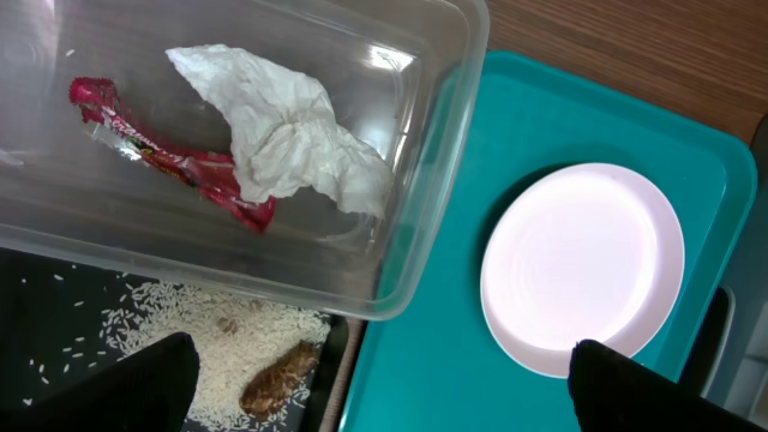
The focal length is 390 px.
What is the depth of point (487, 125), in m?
0.317
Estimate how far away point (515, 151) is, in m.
0.323
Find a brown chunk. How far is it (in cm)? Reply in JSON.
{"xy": [273, 384], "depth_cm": 30.1}
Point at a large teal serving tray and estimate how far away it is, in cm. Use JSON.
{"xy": [438, 382], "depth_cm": 34.6}
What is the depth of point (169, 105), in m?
0.279
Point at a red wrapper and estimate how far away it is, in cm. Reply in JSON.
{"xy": [204, 168], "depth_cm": 25.6}
